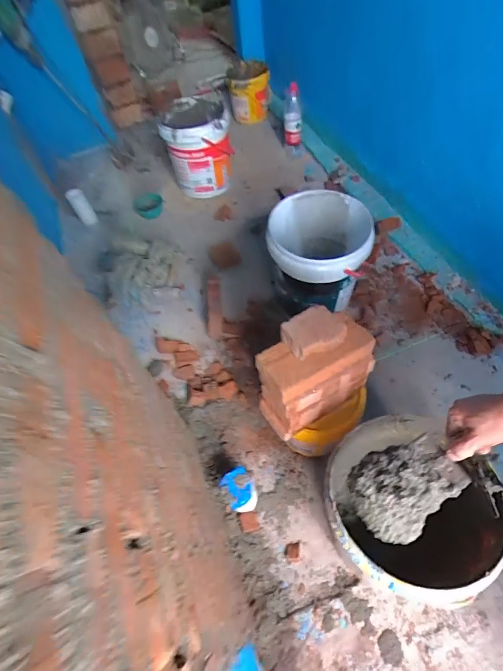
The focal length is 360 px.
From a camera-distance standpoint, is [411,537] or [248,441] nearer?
[411,537]

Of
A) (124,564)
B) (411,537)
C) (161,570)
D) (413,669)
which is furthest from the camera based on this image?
(413,669)

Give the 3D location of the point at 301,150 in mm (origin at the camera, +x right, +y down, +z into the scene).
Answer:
(264, -984, 1899)

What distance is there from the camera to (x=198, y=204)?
1.73 metres

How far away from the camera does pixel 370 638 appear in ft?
2.63

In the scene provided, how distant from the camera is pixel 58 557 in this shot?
0.23m

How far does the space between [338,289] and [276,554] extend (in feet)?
2.52

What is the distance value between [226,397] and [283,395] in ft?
1.70

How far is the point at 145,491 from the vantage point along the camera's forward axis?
44.7cm

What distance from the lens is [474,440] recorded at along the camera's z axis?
1.717 feet

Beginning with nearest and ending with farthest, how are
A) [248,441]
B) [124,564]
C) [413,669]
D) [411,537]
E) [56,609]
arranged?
1. [56,609]
2. [124,564]
3. [411,537]
4. [413,669]
5. [248,441]

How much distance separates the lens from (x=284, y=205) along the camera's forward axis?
1.11 m

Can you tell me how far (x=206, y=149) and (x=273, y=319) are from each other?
817 millimetres

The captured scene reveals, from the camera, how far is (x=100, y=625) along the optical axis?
0.811 ft

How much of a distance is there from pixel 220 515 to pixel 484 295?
1150 millimetres

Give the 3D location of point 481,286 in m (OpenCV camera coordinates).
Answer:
(0.838, -0.179, 1.299)

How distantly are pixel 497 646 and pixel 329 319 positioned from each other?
797mm

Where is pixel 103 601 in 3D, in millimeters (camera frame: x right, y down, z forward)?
(-108, 194, 260)

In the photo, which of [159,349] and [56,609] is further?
[159,349]

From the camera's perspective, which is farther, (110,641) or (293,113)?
(293,113)

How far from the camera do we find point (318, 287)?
1.09 metres

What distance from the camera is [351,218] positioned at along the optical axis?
117.8 cm

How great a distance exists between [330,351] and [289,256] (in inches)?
14.65
